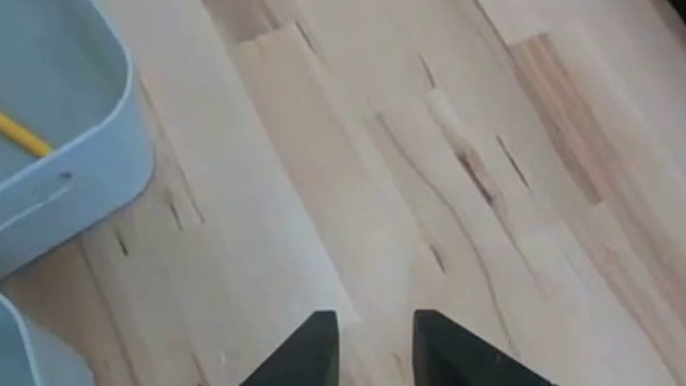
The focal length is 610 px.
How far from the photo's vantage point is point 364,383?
25.8 cm

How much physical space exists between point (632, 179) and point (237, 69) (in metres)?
0.202

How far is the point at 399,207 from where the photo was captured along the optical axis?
11.25 inches

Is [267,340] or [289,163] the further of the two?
[289,163]

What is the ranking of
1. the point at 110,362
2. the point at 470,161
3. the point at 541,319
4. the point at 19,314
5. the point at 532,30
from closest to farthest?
the point at 19,314 → the point at 110,362 → the point at 541,319 → the point at 470,161 → the point at 532,30

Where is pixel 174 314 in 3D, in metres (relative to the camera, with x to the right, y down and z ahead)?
(-0.074, 0.053, 0.259)

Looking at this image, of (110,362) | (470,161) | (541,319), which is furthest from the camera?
(470,161)

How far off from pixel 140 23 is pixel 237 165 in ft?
0.300

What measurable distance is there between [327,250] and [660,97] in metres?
0.190

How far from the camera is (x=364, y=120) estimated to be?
0.980ft

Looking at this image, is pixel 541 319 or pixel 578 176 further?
pixel 578 176

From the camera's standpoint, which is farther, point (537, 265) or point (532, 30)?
point (532, 30)

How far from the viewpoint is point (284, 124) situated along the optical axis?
0.294m

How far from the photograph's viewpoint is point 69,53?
29.3 cm

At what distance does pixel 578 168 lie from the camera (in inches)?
11.84

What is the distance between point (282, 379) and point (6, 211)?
6.91 inches

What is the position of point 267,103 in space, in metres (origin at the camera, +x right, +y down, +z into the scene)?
(-0.037, -0.043, 0.297)

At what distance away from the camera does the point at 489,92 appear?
1.017ft

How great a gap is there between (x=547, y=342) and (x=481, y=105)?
118mm

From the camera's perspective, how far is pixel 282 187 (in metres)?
0.283

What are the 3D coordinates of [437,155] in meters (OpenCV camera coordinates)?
(0.045, -0.018, 0.296)

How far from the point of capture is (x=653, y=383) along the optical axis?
0.270 m

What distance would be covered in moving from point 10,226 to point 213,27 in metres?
0.144
